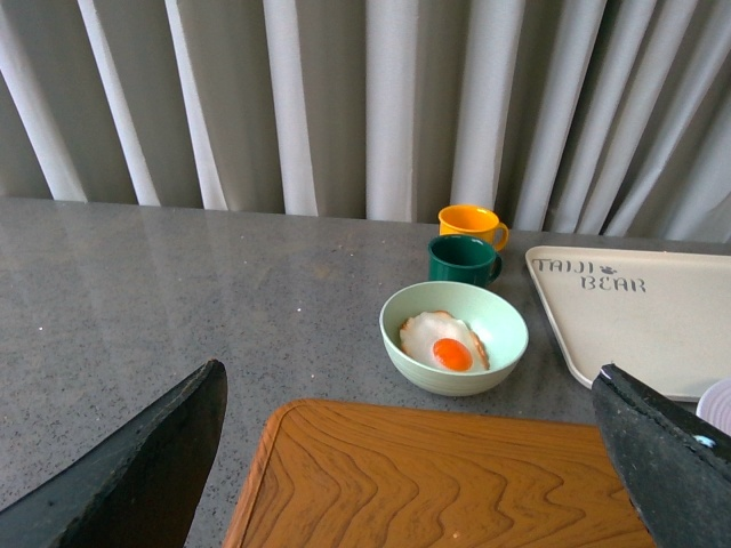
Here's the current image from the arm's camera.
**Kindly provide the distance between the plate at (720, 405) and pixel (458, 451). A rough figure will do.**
9 inches.

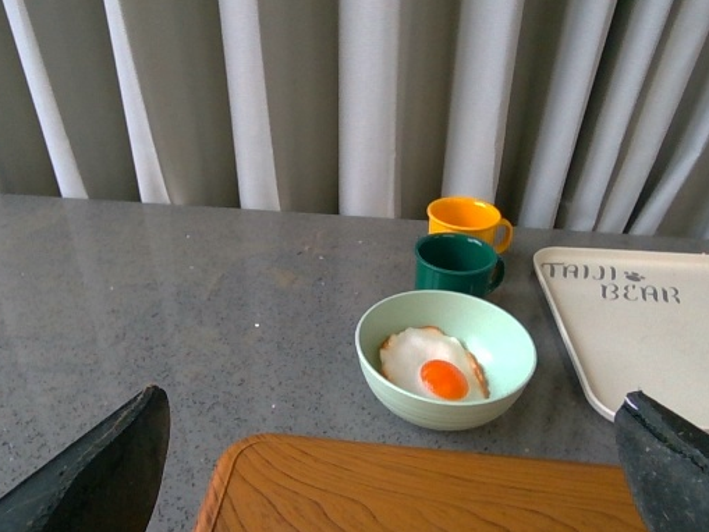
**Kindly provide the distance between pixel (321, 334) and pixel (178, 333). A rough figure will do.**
5 inches.

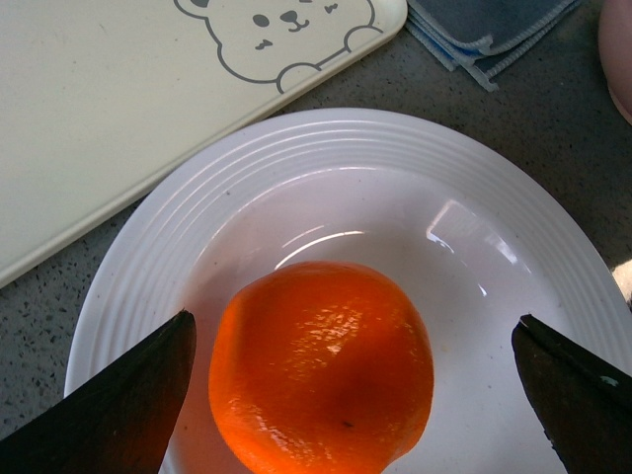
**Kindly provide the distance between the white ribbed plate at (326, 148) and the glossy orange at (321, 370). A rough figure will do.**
4 inches.

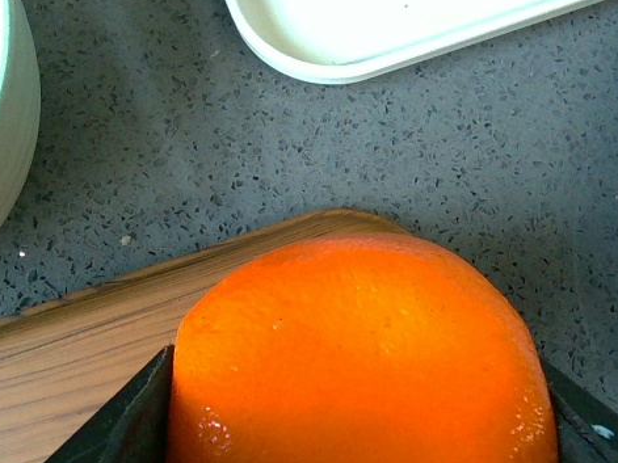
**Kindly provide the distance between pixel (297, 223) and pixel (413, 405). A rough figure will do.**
3 inches.

